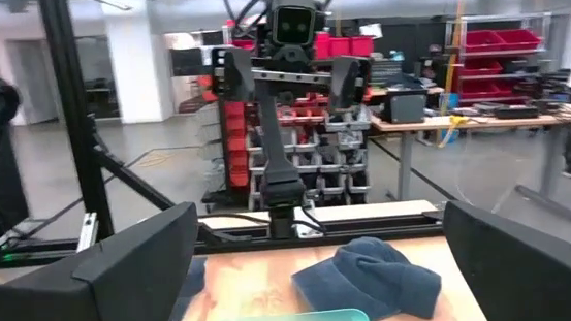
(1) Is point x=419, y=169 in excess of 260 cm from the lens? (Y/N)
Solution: Y
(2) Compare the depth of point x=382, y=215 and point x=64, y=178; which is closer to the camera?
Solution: point x=382, y=215
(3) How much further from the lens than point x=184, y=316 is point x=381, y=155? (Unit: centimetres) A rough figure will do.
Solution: 367 cm
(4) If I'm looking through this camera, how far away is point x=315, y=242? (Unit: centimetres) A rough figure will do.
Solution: 69 cm
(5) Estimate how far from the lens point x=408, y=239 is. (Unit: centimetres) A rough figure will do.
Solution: 69 cm
